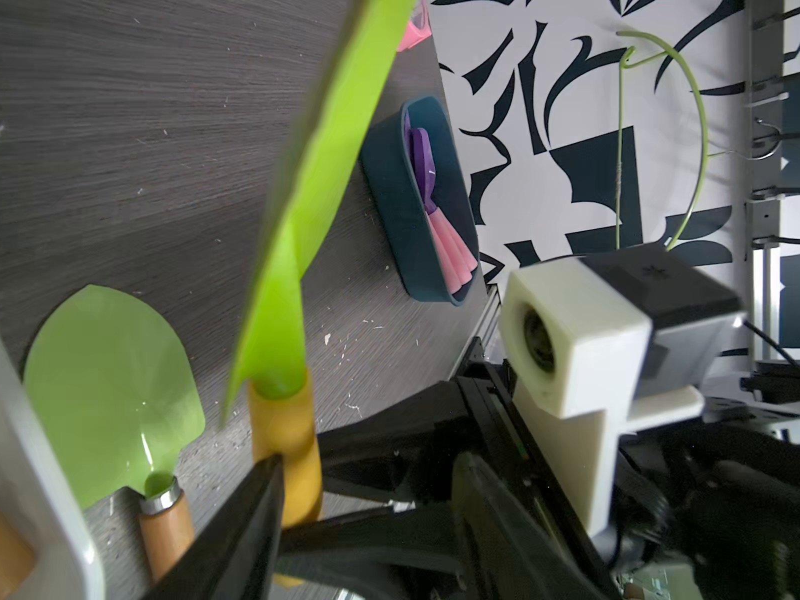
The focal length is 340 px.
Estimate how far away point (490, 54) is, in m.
0.672
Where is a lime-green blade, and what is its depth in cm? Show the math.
Position in the image: (109, 380)
Opposite edges: (71, 297), (159, 486)
Span in the image = √((159 − 71)² + (486 − 297)²) = 208 px
Actual span ≈ 10.0 cm
Distance from the camera = focal length × actual span ÷ span in the image = 340 × 10.0 ÷ 208 = 16.3 cm
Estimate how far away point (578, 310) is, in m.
0.082
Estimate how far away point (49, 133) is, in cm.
16.6
